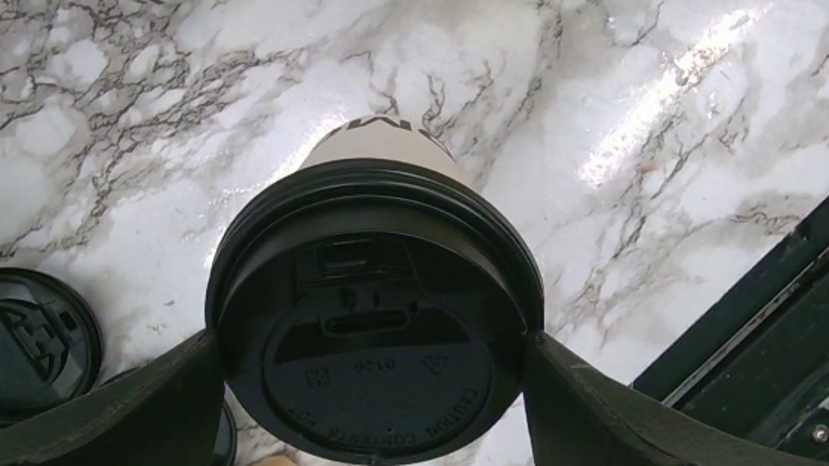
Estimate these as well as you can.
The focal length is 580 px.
Estimate the black lid at (374, 303)'s real width, not how big it looks in the image. In cm, please. Format: JSON

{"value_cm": 7.8}

